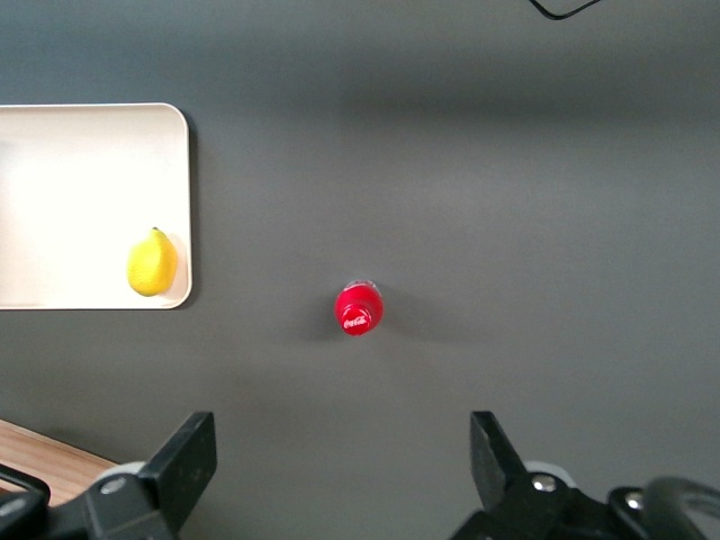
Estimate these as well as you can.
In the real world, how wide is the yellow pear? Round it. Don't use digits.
Seven centimetres.

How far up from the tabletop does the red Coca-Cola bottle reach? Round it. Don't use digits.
Fifteen centimetres.

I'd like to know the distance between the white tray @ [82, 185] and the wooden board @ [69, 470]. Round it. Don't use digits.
Thirty-six centimetres.

